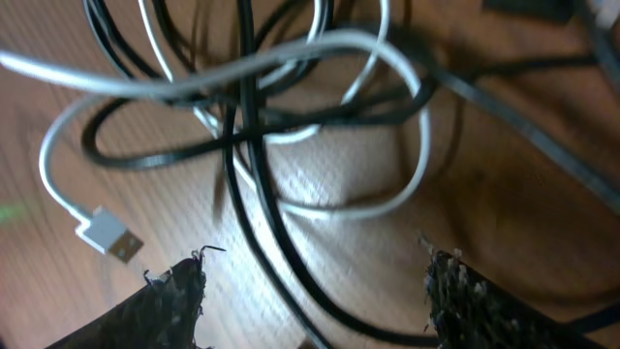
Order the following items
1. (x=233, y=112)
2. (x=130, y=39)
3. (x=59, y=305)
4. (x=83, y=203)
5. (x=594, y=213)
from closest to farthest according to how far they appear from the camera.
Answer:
1. (x=594, y=213)
2. (x=233, y=112)
3. (x=130, y=39)
4. (x=83, y=203)
5. (x=59, y=305)

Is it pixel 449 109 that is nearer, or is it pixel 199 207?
pixel 449 109

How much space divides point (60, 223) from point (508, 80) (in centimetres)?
28.2

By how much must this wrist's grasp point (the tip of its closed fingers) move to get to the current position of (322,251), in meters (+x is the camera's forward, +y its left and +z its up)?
(0.055, -0.007, -0.003)

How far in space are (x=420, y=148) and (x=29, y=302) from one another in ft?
1.021

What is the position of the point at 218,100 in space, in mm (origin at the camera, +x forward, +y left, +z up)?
(157, 44, 36)

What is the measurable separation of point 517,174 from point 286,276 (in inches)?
4.40

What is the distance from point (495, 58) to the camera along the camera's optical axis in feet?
0.385

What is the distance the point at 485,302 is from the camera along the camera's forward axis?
0.070m

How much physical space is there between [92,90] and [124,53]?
3.5 centimetres

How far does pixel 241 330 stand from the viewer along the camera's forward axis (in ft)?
0.566

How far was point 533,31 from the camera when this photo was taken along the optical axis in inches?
4.42

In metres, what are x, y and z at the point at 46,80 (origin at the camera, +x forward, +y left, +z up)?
(0.212, 0.178, 0.063)

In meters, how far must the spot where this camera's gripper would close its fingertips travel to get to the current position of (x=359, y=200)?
0.057

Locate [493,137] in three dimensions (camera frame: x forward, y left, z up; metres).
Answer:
(0.120, -0.072, 0.014)

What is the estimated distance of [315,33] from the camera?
0.458ft

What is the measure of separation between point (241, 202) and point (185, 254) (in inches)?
2.05

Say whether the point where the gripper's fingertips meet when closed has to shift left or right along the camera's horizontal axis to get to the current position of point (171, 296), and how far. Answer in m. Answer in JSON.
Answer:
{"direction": "left", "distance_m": 0.037}

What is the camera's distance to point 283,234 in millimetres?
155

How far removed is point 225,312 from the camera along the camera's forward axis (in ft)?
0.576

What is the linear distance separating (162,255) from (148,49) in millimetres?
120

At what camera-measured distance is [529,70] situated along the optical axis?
114 mm

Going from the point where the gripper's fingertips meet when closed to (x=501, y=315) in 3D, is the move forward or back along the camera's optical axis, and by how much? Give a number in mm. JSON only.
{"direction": "back", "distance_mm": 30}

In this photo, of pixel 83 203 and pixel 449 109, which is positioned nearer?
pixel 449 109

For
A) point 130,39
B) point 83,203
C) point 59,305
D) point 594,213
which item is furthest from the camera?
point 59,305

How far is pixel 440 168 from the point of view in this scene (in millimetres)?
128

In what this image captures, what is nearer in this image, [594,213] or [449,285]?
[449,285]
